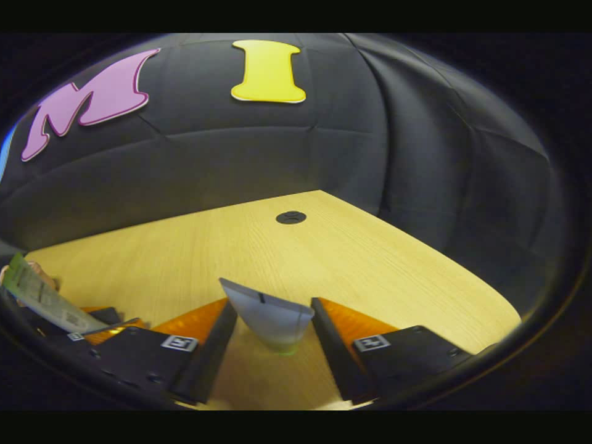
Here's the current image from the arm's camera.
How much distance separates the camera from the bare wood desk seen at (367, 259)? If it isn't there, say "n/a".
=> Around 25 centimetres.
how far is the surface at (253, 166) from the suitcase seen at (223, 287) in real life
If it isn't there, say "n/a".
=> n/a
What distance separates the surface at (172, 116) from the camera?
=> Around 27 centimetres.
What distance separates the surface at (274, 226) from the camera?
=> Around 35 centimetres.
